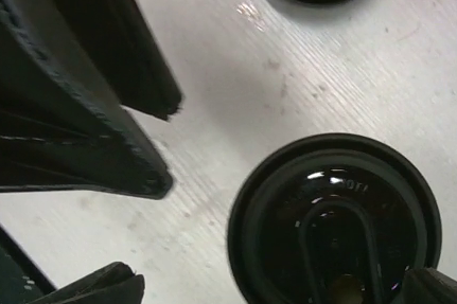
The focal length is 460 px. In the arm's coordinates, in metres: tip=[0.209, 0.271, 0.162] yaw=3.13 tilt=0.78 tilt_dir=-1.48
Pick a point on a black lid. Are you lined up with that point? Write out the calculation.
Black lid: pixel (333, 222)
Where the gripper would land if lowered straight down: (278, 255)
Error right in the picture ≈ 0.022 m
Error up in the picture ≈ 0.012 m
Picture right, in the arm's axes = (cos(yaw), sin(yaw)) = (cos(3.13), sin(3.13)) = (-1.000, 0.012)
Picture up, in the arm's axes = (-sin(yaw), cos(yaw)) = (-0.012, -1.000)
Move = error right · picture right + error up · picture up = 0.022 · (-1.000, 0.012) + 0.012 · (-0.012, -1.000) = (-0.022, -0.012) m
Goal = tip + move = (0.209, 0.271) + (-0.022, -0.012) = (0.187, 0.259) m
Length of the move = √((-0.022)² + (-0.012)²) = 0.025 m
Lined up (within 0.02 m)? 0.025 ≥ 0.02, so no
